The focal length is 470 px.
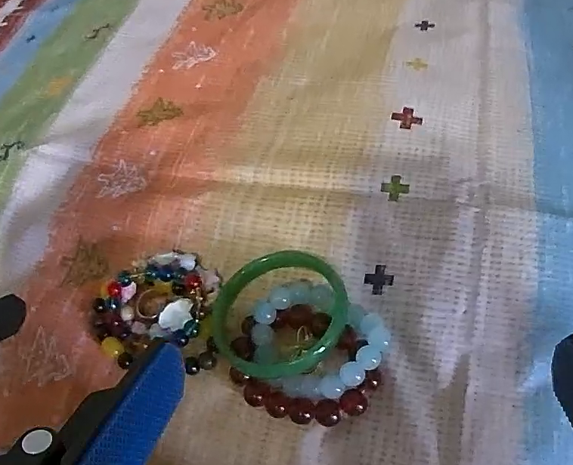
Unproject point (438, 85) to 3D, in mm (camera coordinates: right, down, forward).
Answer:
(105, -105, 304)

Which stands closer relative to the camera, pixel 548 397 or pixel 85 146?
pixel 548 397

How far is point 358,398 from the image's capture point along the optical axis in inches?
8.20

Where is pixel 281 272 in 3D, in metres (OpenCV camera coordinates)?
(-0.003, 0.022, 0.263)

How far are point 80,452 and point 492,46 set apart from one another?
1.201 feet

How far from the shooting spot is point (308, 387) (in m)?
0.216

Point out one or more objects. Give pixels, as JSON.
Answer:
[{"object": "multicoloured bead bracelet", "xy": [155, 306]}, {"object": "green bangle", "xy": [278, 314]}]

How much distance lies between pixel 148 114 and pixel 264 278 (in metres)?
0.176

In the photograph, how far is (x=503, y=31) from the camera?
32.7 cm

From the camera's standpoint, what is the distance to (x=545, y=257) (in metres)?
0.225

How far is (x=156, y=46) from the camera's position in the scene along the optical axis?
39.6 centimetres

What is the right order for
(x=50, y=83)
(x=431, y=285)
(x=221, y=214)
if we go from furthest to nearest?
(x=50, y=83) > (x=221, y=214) > (x=431, y=285)

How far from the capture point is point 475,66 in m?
0.309

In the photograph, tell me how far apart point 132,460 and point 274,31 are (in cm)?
36.3

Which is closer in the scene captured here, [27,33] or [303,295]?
[303,295]

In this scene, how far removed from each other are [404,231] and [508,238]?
5.9 centimetres

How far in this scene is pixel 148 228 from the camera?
294mm

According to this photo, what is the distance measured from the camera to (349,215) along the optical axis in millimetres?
264
